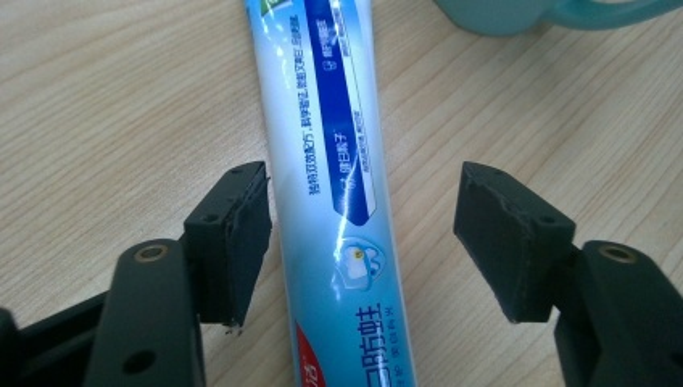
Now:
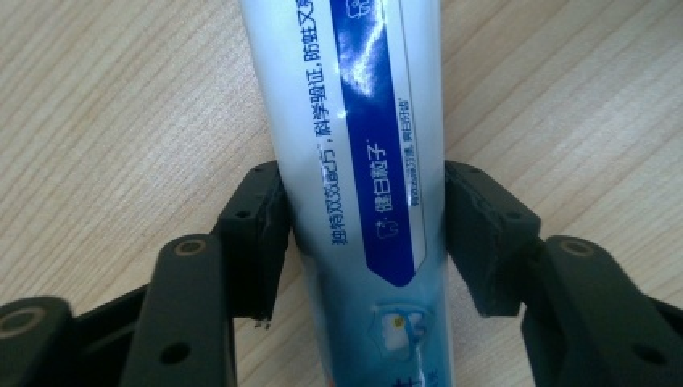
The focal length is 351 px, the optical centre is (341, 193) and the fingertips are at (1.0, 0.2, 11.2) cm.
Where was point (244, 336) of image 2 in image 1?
[212, 339]
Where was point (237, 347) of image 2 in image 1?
[205, 350]
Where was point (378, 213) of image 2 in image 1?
[342, 173]
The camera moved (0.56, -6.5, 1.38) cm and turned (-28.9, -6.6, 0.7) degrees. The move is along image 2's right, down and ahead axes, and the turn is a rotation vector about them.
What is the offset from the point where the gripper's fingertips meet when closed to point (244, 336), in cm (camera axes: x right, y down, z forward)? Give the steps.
Match in image 1: (212, 339)
Lens distortion: small
Corrected for the turn = (212, 339) rotated by (28.9, 6.6, -0.7) degrees = (265, 154)
Shift in y = 154 − 336 = -182 px
Pixels from centre = 154 − 193 = -39 px
Depth = (focal length × move down − pixels from centre × move ahead) ÷ shift = (351 × (-6.5) − (-39) × 1.38) ÷ (-182) = (-2281.5 − (-53.82)) ÷ (-182) = -2227.68 ÷ (-182) = 12.2 cm
Right of the camera = (x − centre x) × depth ÷ focal length = (244 − 341) × 12.2 ÷ 351 = -3.4 cm
Down from the camera = (y − centre y) × depth ÷ focal length = (336 − 193) × 12.2 ÷ 351 = 5.0 cm
Offset = (right, down, depth) − fingertips = (-3.4, 5.0, 12.2) − (1.0, 0.2, 11.2) = (-4.4, 4.8, 1.0) cm
If I closed now, would that point be between the fingertips? no
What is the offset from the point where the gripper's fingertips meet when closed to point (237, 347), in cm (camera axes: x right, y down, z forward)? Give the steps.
Match in image 1: (205, 350)
Lens distortion: small
Corrected for the turn = (205, 350) rotated by (28.9, 6.6, -0.7) degrees = (260, 163)
Shift in y = 163 − 347 = -184 px
Pixels from centre = 163 − 193 = -30 px
Depth = (focal length × move down − pixels from centre × move ahead) ÷ shift = (351 × (-6.5) − (-30) × 1.38) ÷ (-184) = (-2281.5 − (-41.4)) ÷ (-184) = -2240.1 ÷ (-184) = 12.2 cm
Right of the camera = (x − centre x) × depth ÷ focal length = (237 − 341) × 12.2 ÷ 351 = -3.6 cm
Down from the camera = (y − centre y) × depth ÷ focal length = (347 − 193) × 12.2 ÷ 351 = 5.4 cm
Offset = (right, down, depth) − fingertips = (-3.6, 5.4, 12.2) − (1.0, 0.2, 11.2) = (-4.6, 5.2, 1.0) cm
If I closed now, would that point be between the fingertips? no
